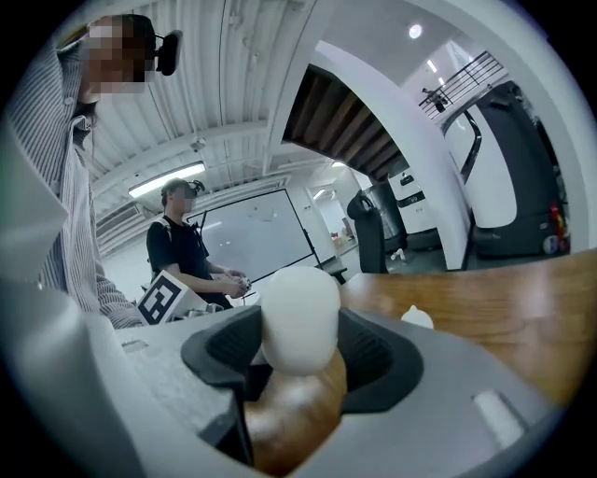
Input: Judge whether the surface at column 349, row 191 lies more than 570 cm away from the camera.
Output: no
